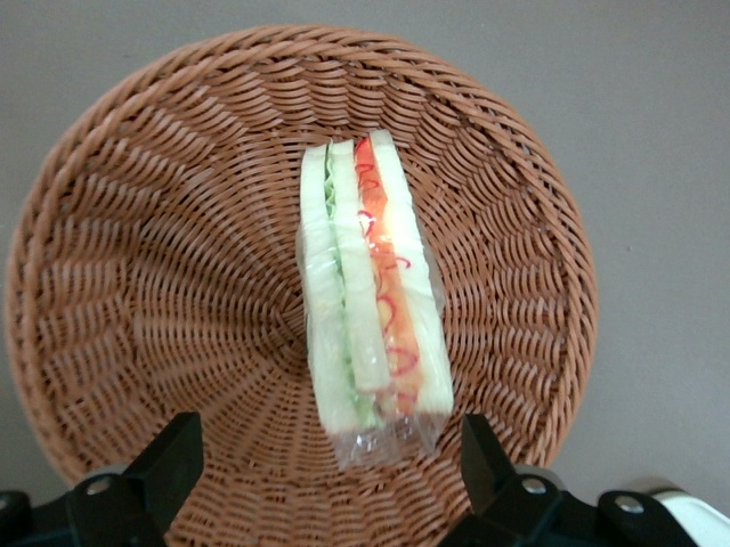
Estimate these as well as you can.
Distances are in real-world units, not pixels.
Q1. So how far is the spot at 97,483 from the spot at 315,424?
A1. About 17.8 centimeters apart.

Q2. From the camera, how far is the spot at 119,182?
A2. Its depth is about 22.3 centimeters.

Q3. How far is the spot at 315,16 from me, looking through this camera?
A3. It's about 24.9 centimeters away.

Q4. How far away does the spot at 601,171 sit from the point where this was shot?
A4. The spot at 601,171 sits about 27.6 centimeters away.

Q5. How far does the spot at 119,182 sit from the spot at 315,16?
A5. approx 14.1 centimeters

